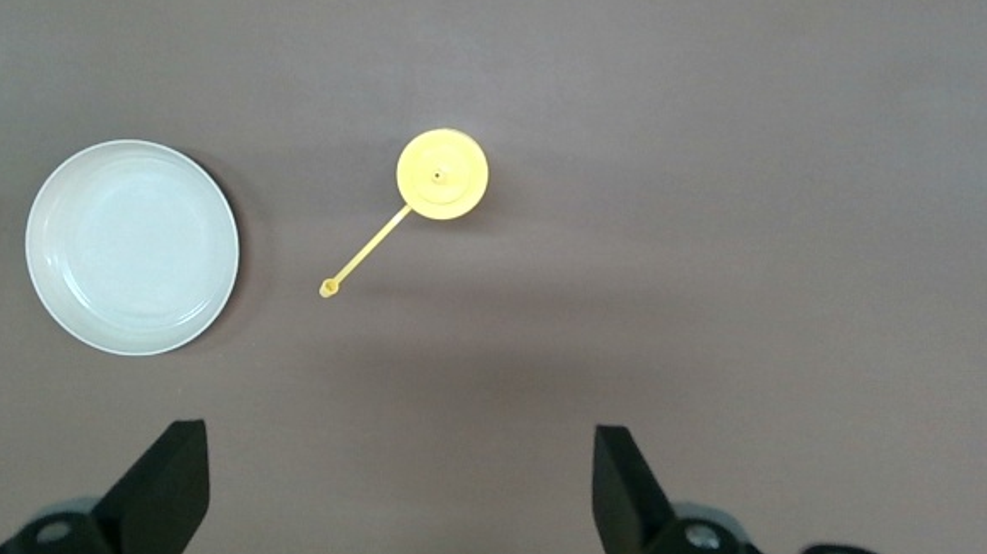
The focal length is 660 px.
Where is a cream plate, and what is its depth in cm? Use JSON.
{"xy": [129, 228], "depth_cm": 61.5}
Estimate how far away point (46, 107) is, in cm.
61.6
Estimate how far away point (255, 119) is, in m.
0.61
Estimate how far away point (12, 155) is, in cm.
62.0
